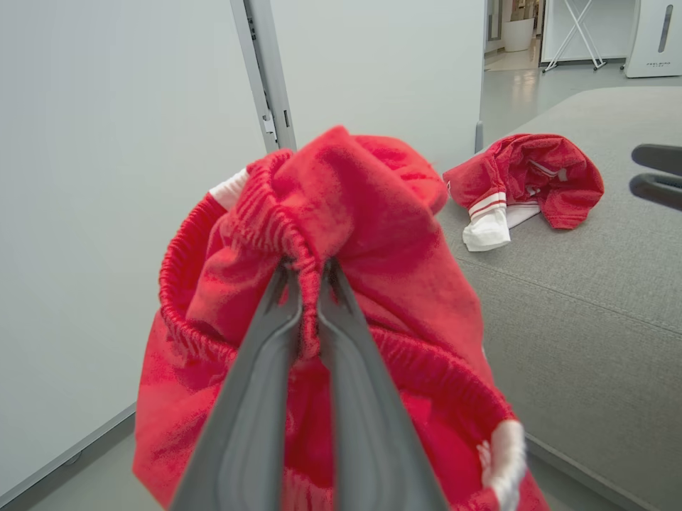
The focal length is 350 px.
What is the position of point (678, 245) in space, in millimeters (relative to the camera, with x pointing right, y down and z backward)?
(370, -11, -409)

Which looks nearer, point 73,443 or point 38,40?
point 38,40

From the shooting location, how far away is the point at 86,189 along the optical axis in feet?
1.581

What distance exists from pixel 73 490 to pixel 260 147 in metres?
0.740

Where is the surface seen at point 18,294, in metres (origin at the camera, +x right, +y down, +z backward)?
(-0.471, 0.058, -0.449)

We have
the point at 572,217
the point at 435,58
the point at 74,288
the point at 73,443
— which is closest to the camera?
the point at 572,217

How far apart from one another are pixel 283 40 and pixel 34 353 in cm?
71.8

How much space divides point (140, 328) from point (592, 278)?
0.681 m

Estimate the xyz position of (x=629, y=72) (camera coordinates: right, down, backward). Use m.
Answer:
(2.278, -1.445, -2.851)

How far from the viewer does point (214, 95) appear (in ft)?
1.958

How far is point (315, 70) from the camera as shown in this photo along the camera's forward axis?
755mm

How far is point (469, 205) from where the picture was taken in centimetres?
49.6

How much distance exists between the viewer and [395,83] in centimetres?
96.9

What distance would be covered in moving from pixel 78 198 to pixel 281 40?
19.14 inches

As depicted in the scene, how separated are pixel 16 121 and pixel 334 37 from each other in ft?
2.105

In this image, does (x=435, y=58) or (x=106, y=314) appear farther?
(x=435, y=58)

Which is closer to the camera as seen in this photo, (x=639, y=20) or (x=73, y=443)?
(x=73, y=443)

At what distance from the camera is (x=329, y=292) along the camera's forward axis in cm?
8.5

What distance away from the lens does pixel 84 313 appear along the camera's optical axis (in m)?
0.527

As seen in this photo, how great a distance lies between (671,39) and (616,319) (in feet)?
11.452

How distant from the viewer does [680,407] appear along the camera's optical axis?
352 millimetres

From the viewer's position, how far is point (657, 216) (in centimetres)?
45.3

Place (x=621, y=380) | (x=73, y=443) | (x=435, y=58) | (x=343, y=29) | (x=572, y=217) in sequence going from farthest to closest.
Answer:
(x=435, y=58), (x=343, y=29), (x=73, y=443), (x=572, y=217), (x=621, y=380)
